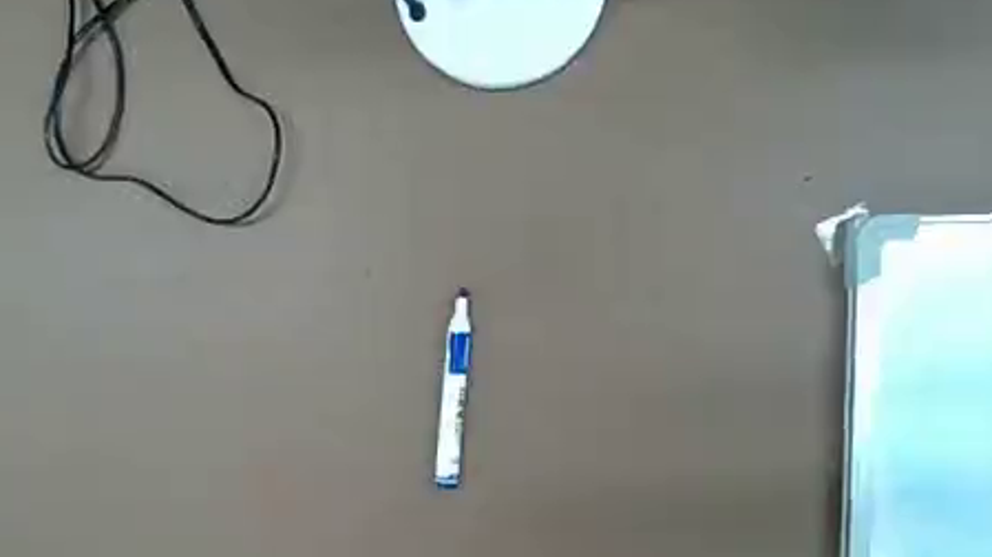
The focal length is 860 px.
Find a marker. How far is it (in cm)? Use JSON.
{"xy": [460, 328], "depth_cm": 58.0}
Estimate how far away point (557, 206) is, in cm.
57.9
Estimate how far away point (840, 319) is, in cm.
57.6
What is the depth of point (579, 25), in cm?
55.7
